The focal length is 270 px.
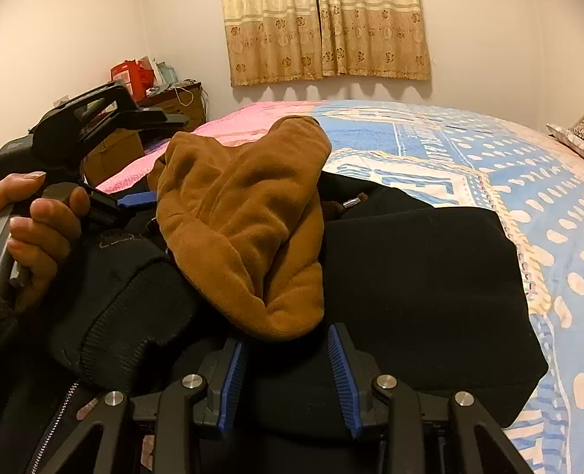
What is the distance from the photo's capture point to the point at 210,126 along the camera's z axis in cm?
80.9

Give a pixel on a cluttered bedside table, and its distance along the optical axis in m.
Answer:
(171, 96), 1.607 m

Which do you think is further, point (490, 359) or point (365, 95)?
point (365, 95)

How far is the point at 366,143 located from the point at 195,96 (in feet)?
6.10

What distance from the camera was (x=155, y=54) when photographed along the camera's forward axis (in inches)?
69.20

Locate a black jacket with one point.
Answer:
(423, 292)

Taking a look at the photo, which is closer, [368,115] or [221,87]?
[368,115]

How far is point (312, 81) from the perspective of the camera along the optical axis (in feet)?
5.48

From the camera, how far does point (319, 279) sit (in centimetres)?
13.1

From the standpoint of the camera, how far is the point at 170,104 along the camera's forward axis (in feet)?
5.28

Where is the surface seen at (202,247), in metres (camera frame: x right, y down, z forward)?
(-0.039, 0.004, 0.114)

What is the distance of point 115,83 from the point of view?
139mm

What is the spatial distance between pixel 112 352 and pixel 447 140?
63.7cm

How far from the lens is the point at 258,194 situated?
13.1 centimetres

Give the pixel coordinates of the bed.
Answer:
[567,205]

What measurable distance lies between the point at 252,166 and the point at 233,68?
203.2cm

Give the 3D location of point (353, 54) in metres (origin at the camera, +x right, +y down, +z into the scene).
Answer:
(0.401, -1.206, 1.436)

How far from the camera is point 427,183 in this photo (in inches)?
12.62

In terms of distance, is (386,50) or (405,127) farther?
(386,50)

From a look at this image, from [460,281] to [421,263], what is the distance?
1.07 inches
